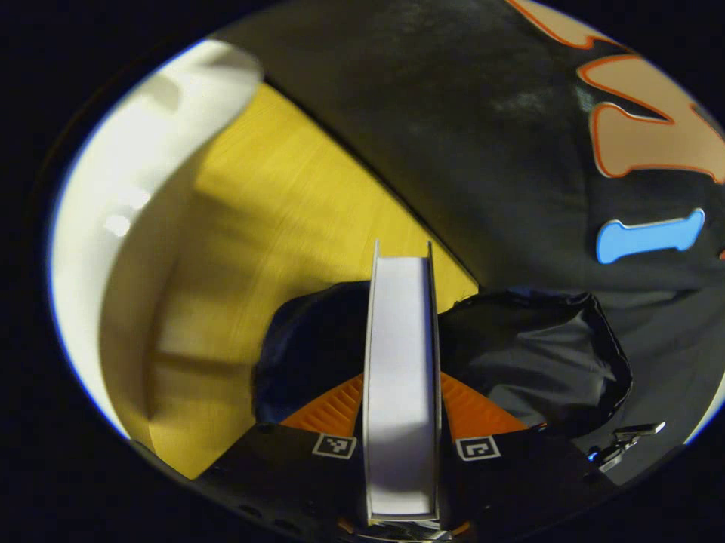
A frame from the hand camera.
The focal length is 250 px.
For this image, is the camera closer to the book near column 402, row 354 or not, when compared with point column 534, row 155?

Yes

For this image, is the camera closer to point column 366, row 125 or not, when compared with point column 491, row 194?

Yes

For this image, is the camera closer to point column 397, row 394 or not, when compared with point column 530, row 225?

Yes

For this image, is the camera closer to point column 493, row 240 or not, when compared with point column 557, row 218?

No

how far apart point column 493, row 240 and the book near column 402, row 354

16.9 inches

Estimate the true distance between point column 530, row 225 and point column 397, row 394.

16.3 inches

